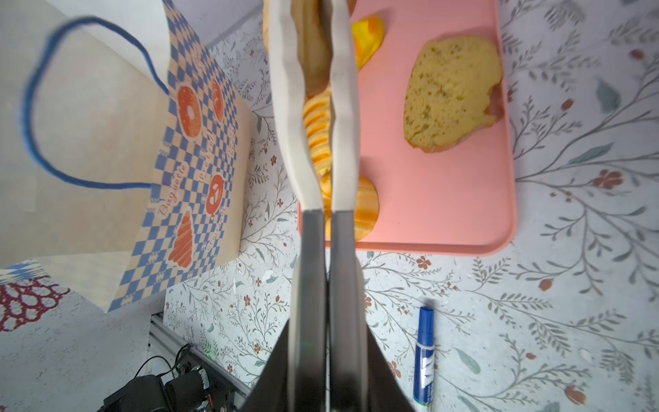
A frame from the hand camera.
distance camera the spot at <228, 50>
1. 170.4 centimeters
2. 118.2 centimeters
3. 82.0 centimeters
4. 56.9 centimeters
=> 4
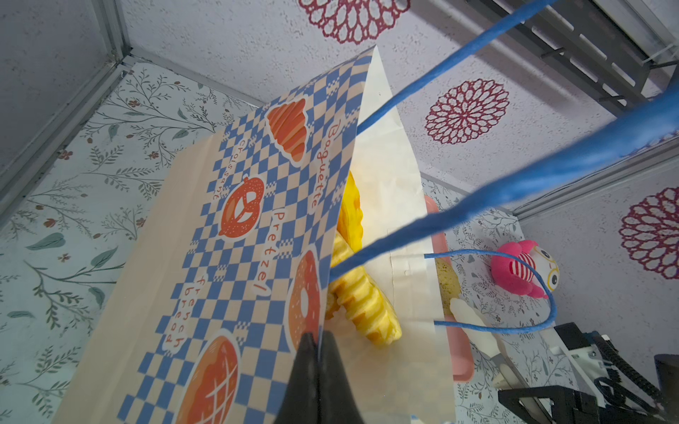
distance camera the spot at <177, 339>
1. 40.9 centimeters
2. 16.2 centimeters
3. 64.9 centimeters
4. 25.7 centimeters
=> 2
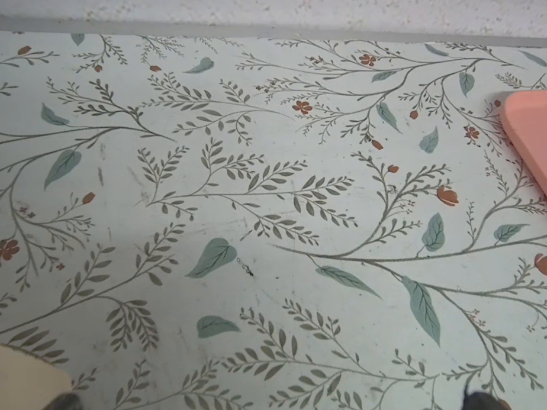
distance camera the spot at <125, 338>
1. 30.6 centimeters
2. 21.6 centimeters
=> 2
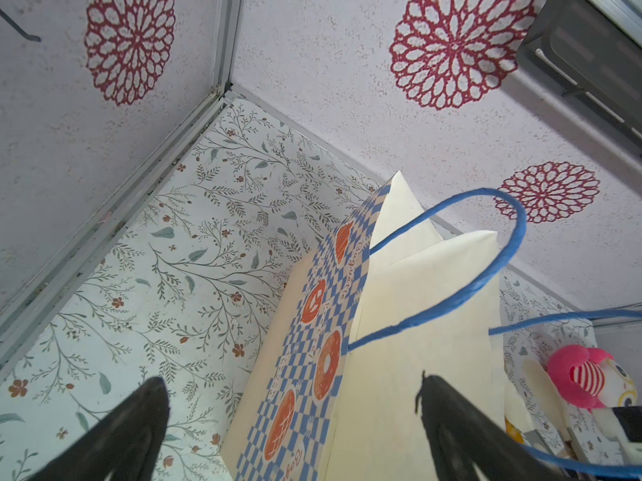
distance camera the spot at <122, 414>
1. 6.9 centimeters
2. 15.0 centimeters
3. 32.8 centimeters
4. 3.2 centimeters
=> 1
